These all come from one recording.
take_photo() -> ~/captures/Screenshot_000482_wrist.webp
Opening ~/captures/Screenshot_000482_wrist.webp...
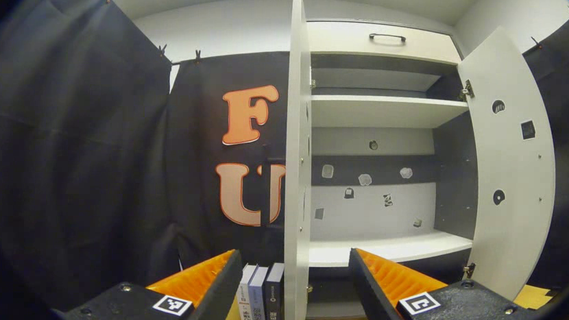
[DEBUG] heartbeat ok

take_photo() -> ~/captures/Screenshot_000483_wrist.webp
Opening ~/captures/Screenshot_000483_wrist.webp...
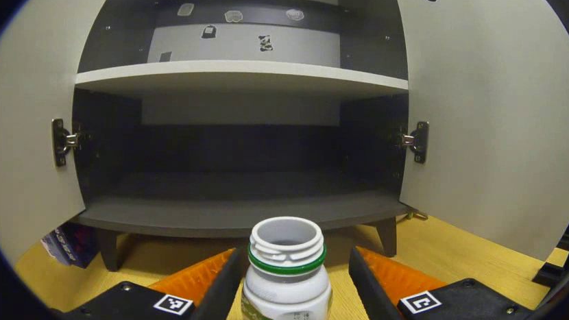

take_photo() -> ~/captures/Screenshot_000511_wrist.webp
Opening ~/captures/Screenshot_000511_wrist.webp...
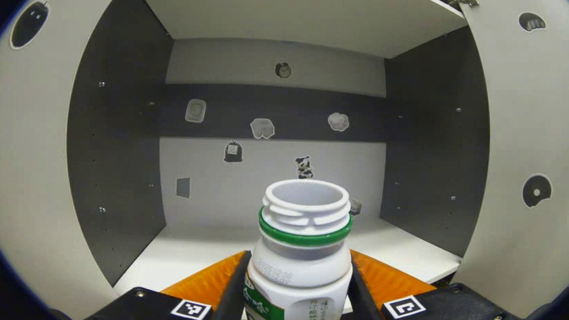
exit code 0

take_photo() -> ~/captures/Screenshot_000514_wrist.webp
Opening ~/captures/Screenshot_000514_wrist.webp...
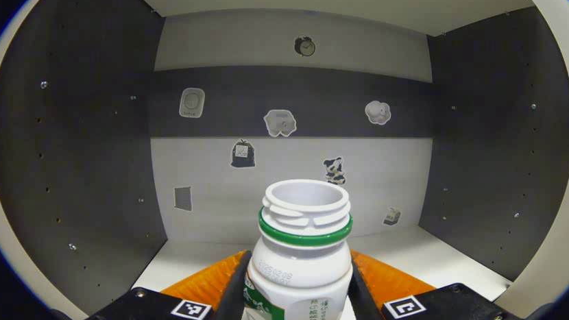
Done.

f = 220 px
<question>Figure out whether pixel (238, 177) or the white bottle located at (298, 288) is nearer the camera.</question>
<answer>The white bottle located at (298, 288).</answer>
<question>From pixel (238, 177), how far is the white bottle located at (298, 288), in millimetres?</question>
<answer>About 268 millimeters.</answer>
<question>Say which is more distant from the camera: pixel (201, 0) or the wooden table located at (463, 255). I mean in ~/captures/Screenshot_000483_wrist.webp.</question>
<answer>Pixel (201, 0).</answer>
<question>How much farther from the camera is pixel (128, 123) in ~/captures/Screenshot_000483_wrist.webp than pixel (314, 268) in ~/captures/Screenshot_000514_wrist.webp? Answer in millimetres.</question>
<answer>301 millimeters.</answer>
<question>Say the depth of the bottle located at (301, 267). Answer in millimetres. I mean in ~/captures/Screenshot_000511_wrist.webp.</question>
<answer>About 77 millimeters.</answer>
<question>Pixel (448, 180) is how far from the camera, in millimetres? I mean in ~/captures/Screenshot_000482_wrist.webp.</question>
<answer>About 602 millimeters.</answer>
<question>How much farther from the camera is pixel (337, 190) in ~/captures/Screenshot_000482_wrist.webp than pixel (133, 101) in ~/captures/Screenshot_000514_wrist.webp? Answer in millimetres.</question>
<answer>502 millimeters.</answer>
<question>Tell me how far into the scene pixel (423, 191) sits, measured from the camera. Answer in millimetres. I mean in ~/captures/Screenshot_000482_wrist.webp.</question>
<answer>About 697 millimeters.</answer>
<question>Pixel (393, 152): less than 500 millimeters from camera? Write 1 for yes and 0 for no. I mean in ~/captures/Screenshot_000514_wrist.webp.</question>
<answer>1.</answer>
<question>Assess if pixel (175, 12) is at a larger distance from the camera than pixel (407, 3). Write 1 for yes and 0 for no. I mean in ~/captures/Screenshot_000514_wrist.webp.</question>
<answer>1.</answer>
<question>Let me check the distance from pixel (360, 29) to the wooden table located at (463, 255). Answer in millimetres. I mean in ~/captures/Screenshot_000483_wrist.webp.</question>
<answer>About 583 millimeters.</answer>
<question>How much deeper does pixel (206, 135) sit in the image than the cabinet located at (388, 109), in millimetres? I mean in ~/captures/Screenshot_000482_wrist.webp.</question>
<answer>About 401 millimeters.</answer>
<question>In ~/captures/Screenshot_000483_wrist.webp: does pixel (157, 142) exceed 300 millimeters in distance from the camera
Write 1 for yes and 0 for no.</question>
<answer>1</answer>
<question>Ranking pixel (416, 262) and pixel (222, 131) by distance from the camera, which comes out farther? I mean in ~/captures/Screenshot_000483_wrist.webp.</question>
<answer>Pixel (222, 131).</answer>
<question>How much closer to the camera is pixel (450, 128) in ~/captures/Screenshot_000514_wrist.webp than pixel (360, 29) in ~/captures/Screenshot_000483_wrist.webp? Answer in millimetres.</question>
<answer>96 millimeters.</answer>
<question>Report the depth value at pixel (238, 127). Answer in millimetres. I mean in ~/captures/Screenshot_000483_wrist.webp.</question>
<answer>About 482 millimeters.</answer>
